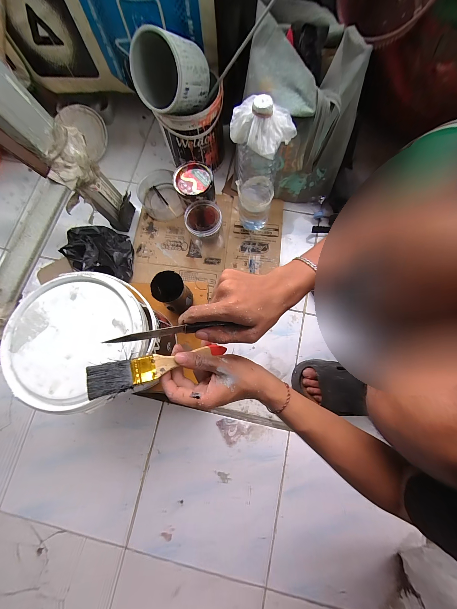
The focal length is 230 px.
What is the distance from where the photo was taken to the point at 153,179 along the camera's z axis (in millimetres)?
707

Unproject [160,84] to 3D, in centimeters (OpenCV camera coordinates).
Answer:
(-14.6, -47.6, 50.0)

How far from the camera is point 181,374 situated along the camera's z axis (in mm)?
302

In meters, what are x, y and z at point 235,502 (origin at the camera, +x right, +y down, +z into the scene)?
(0.018, 0.430, 0.485)

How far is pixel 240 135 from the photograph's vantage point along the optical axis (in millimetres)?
402

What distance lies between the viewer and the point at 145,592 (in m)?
0.454

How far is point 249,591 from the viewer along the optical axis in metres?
0.452

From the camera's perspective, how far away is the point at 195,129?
1.901 feet

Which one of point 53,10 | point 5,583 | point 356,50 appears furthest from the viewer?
point 53,10

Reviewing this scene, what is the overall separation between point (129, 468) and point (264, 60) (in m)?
0.917

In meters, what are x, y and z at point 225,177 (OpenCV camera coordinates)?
(-0.007, -0.421, 0.753)

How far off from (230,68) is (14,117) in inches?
18.41

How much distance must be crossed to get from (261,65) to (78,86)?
1.953 feet

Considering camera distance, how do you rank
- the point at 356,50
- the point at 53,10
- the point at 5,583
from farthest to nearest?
the point at 53,10 > the point at 5,583 > the point at 356,50

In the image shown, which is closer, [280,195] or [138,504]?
[138,504]

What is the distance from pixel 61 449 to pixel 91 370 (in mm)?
419

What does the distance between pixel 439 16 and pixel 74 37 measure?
0.834 meters

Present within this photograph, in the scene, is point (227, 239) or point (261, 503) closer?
point (261, 503)

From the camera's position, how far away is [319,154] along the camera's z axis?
1.750ft

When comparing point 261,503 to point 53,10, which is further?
point 53,10

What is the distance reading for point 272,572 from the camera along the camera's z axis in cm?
45.8

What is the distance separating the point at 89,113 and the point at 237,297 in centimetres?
89.6

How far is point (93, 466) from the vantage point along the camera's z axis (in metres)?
0.508
